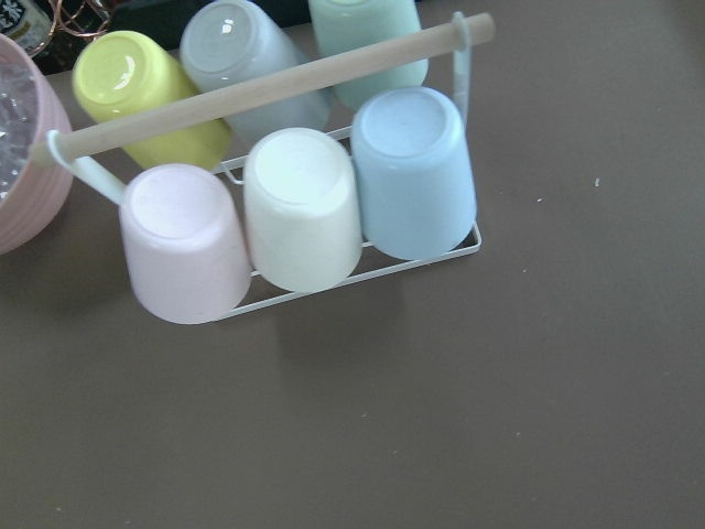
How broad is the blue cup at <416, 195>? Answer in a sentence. I'd say 61mm.
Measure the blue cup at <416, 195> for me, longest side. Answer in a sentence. It's about 101mm long.
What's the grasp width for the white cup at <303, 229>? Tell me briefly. Maybe 59mm.
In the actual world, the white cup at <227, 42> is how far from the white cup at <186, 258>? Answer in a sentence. It's about 128mm.
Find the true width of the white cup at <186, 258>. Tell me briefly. Around 64mm, I'd say.
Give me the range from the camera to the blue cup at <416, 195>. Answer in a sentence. The blue cup at <416, 195> sits about 270mm away.
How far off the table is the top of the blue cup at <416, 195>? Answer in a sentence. It reaches 162mm.
